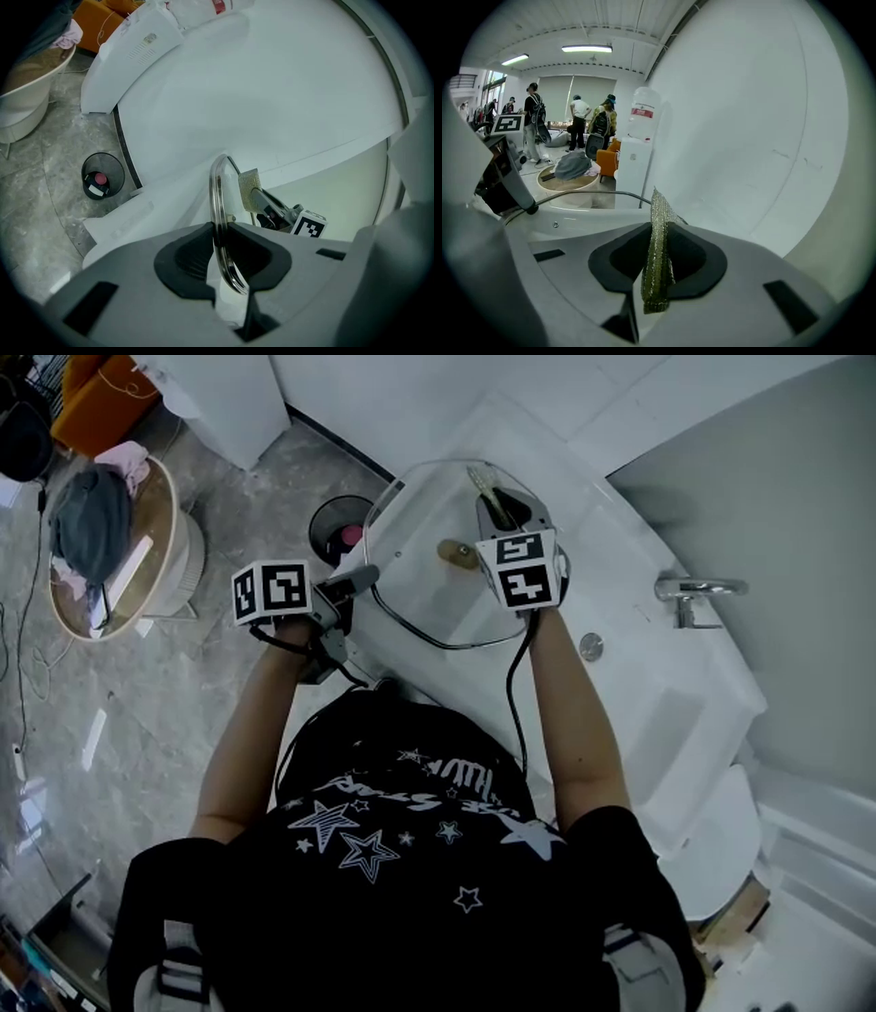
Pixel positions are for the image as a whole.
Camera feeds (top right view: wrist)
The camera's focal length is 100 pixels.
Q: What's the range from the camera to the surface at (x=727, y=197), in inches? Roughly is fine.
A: 10
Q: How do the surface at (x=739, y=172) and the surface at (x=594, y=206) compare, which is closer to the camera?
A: surface at (x=739, y=172)
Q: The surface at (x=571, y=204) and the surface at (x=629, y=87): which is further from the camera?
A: surface at (x=629, y=87)
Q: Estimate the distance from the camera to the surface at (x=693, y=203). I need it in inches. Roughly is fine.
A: 15
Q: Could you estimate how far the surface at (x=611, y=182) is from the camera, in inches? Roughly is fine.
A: 66
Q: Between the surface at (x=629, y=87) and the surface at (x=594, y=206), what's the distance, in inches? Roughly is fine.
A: 153
